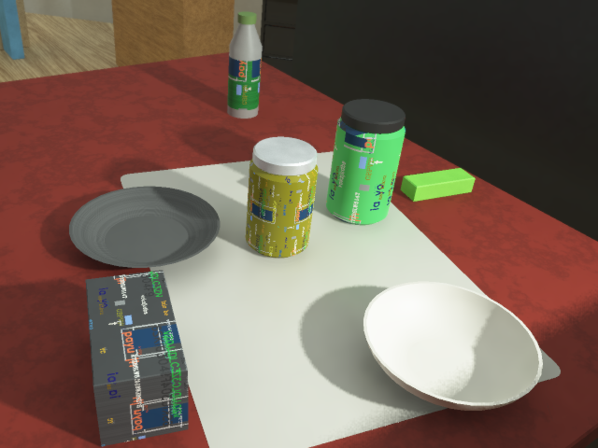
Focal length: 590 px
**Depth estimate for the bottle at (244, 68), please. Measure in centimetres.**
97 cm

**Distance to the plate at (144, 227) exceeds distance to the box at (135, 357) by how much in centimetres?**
26 cm

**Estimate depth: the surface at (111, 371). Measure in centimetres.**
43 cm

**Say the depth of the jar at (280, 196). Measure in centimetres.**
63 cm

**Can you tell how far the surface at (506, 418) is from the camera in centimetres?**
52 cm

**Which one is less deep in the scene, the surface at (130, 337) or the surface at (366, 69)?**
The surface at (130, 337)

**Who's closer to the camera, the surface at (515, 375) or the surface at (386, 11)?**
The surface at (515, 375)

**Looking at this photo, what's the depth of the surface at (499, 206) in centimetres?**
84 cm

